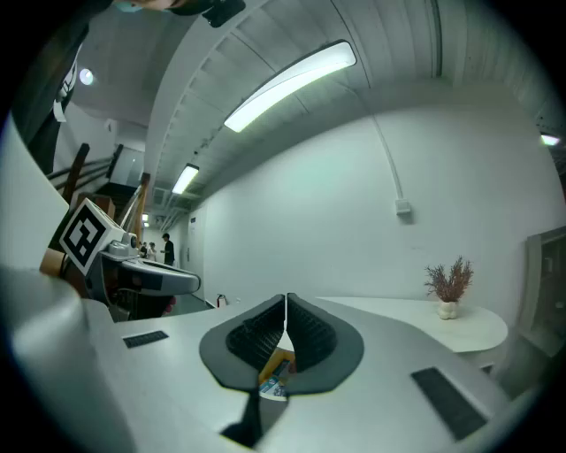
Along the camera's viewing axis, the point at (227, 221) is 2.04 metres out.
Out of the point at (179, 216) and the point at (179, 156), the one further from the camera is the point at (179, 216).
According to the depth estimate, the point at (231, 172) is 2.25 metres from the camera.
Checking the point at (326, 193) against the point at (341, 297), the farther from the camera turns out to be the point at (326, 193).
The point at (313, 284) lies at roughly 1.06 metres from the camera.
